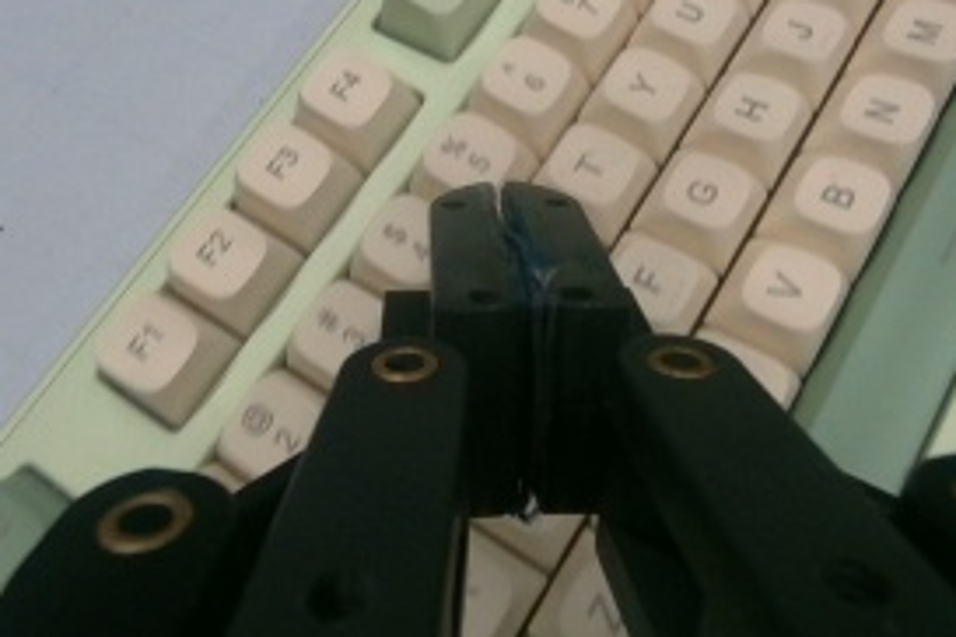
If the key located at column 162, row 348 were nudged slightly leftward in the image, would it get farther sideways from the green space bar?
yes
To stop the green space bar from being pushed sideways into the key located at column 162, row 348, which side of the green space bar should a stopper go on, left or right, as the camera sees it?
left
